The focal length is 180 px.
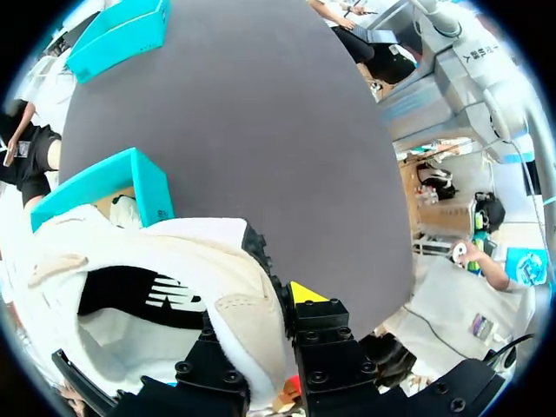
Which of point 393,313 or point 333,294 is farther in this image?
point 393,313

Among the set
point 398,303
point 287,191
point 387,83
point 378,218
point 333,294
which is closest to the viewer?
point 287,191

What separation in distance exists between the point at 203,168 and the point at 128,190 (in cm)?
16.1

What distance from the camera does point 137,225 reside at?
8.44 inches

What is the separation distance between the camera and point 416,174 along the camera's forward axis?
5.484 ft

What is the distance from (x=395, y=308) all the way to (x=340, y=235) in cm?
41.0

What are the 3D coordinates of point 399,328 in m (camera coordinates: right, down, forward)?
(0.492, 0.466, 0.503)

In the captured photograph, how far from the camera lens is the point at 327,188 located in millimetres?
403

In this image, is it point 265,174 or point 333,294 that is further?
point 333,294

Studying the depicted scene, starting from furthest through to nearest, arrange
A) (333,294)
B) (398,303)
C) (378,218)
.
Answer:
(398,303) → (378,218) → (333,294)

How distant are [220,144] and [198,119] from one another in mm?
77

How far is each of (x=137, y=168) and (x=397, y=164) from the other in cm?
65.6

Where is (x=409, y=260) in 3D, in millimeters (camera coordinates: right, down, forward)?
(469, 167, 508)

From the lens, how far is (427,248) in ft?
4.719

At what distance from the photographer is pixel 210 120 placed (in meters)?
0.326

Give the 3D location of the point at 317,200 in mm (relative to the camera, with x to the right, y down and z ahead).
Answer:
(90, -27, 394)

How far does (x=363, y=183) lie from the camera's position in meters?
0.438

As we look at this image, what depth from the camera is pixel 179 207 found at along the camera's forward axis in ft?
1.010

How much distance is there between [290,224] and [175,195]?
23.5 centimetres

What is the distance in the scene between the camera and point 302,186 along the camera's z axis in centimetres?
38.4

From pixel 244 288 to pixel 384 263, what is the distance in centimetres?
52.6

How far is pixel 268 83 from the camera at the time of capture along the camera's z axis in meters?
0.365

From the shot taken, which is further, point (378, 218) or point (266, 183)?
point (378, 218)
